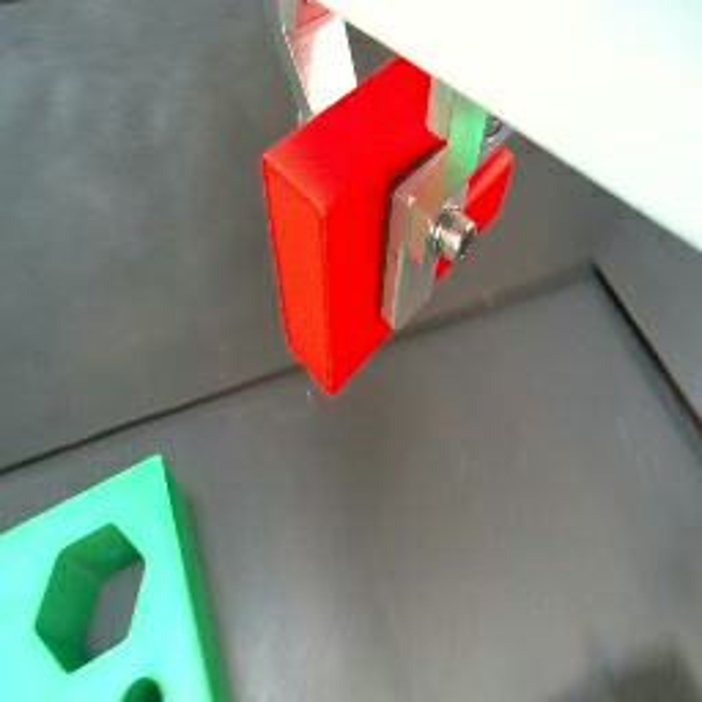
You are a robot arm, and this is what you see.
closest between the spot at [171, 456] and the spot at [327, 113]: The spot at [327, 113].
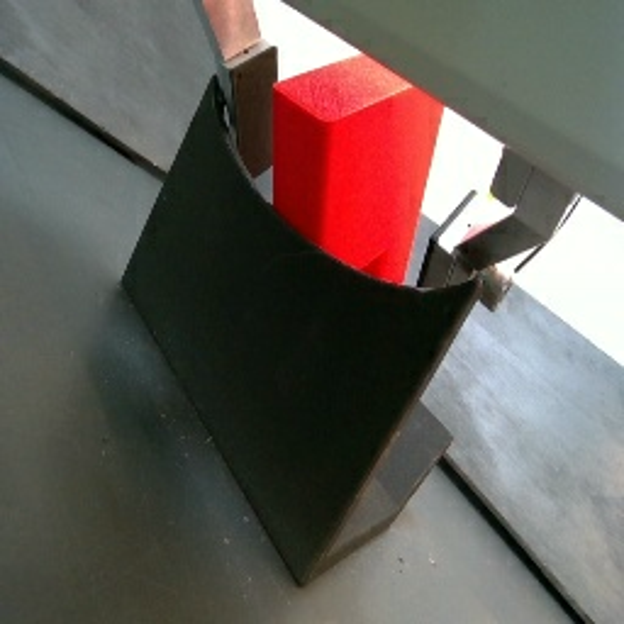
closest between the spot at [201, 322] and the spot at [291, 383]: The spot at [291, 383].
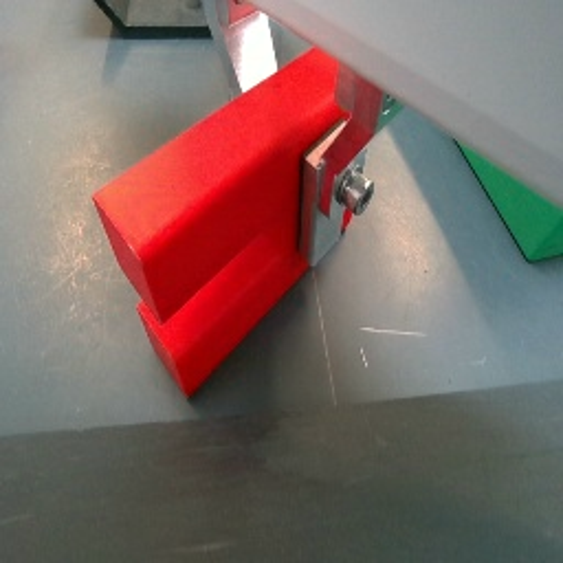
closest between the spot at [47, 359] and the spot at [205, 451]: The spot at [205, 451].
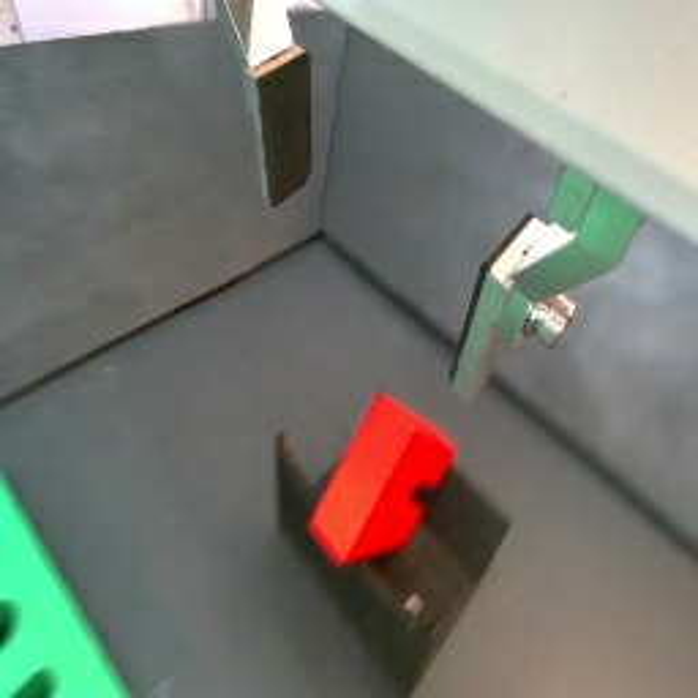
closest between the spot at [235, 350] and the spot at [336, 290]: The spot at [235, 350].
